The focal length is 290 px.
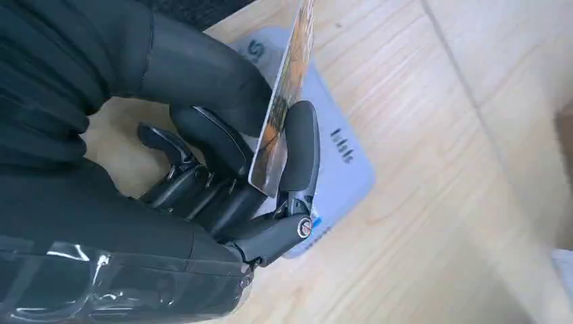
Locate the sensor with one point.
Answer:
[338,152]

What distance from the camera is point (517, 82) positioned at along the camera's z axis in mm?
318

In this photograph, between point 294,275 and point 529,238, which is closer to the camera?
point 294,275

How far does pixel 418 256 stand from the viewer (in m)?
0.25

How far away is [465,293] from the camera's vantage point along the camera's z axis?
0.29 metres

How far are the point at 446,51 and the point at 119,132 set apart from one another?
0.884 feet

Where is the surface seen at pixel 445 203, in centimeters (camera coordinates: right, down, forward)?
(14.6, 3.6, 26.8)

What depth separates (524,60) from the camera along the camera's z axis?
32.2 centimetres

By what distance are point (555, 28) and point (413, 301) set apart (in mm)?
368

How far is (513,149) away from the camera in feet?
1.05

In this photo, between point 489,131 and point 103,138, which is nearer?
point 103,138

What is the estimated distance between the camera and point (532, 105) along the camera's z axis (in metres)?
0.34

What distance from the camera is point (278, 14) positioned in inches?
7.20

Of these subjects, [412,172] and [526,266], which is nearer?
[412,172]

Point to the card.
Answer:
[287,94]

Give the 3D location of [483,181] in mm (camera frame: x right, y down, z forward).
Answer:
(200, 18, 295)

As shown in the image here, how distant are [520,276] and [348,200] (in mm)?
276

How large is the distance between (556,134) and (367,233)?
0.32 metres

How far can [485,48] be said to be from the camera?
288 millimetres
